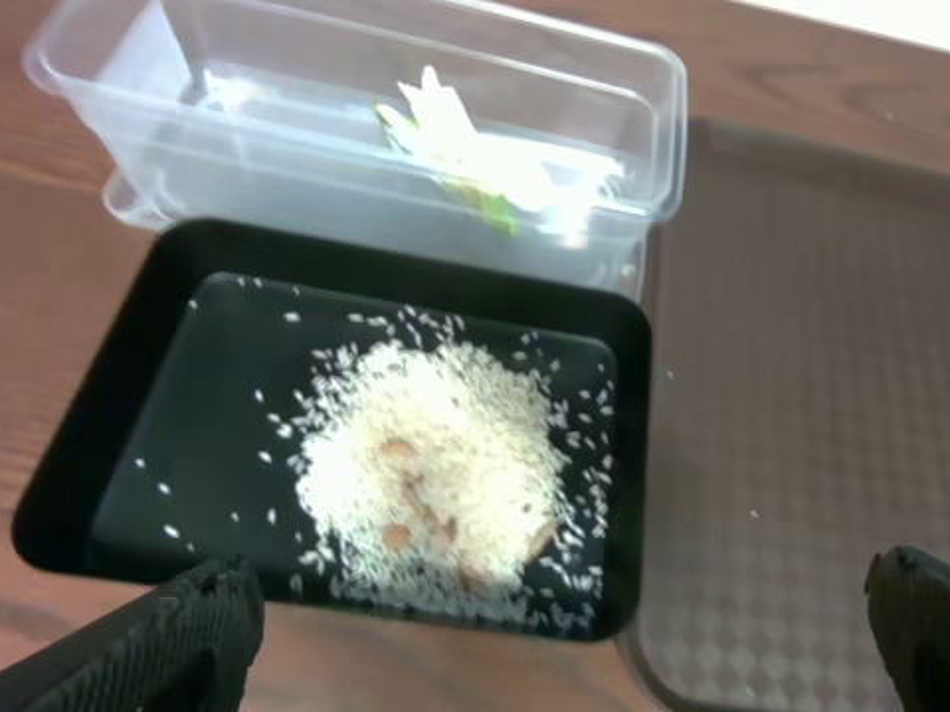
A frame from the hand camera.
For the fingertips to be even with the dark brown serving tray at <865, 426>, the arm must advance 27.0 cm.
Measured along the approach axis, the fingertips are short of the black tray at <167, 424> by 20.9 cm.
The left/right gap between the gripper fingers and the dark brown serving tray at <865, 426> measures 19.0 cm to the right.
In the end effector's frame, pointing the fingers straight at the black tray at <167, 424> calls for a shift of 20.3 cm to the left and 10.3 cm down.
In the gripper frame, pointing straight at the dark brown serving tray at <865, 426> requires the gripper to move down.
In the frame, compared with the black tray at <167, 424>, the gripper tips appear lower.
